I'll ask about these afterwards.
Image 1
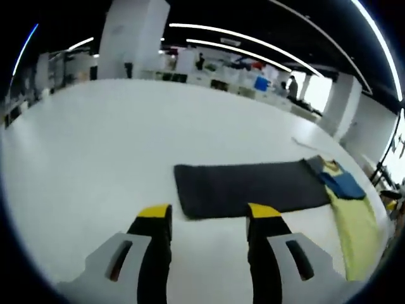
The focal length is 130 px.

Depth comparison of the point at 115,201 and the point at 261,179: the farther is the point at 261,179.
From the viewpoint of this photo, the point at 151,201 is 146 mm away.
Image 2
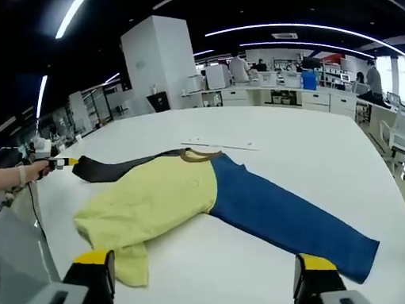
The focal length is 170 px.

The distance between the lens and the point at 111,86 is 5281 mm.
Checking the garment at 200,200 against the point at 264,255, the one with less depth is the point at 264,255.
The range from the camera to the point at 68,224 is 309 mm.
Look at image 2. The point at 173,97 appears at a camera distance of 2912 mm.
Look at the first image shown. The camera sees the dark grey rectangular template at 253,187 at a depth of 201 mm.
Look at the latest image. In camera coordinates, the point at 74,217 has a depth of 296 mm.
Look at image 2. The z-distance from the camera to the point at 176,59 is 2852 mm.
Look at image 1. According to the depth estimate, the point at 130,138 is 242 mm from the camera.
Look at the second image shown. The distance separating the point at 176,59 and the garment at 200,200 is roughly 3201 mm.
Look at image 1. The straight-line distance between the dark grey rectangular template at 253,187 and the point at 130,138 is 248 mm.
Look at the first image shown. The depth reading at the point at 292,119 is 720 mm.
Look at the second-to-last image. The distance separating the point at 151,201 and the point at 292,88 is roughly 5121 mm.
